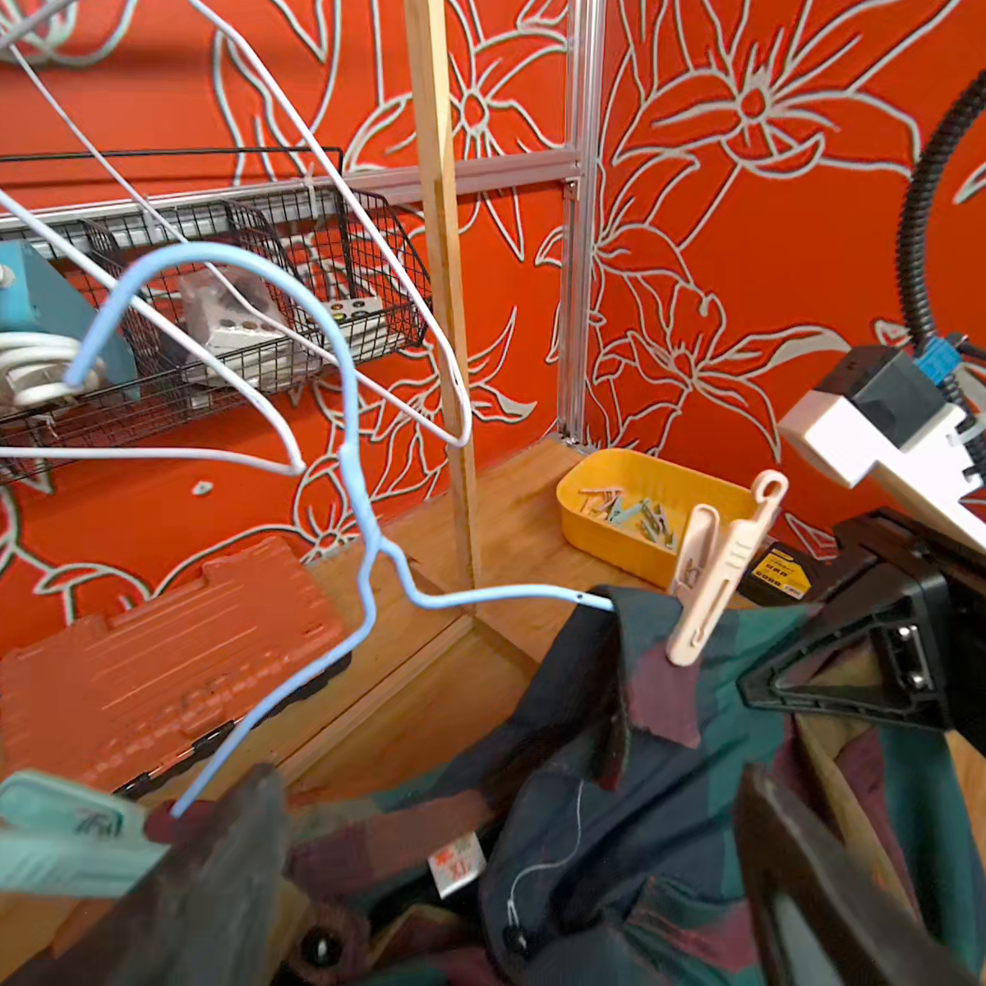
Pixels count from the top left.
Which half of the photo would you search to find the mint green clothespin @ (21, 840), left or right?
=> left
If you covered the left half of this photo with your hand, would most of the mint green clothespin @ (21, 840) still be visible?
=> no
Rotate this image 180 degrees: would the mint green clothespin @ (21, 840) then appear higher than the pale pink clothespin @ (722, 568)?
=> yes
